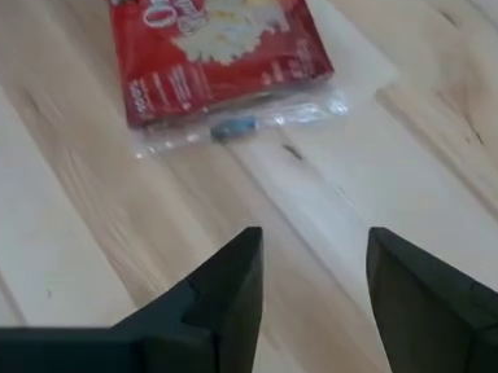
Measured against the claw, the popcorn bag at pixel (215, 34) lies left.
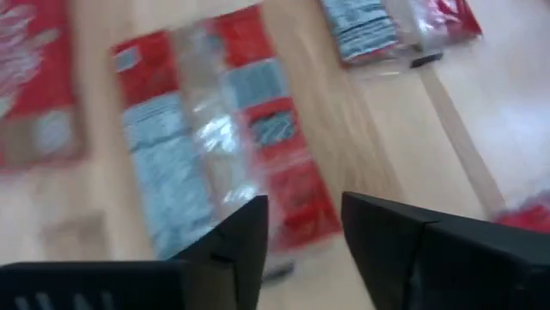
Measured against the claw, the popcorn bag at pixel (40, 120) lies left.
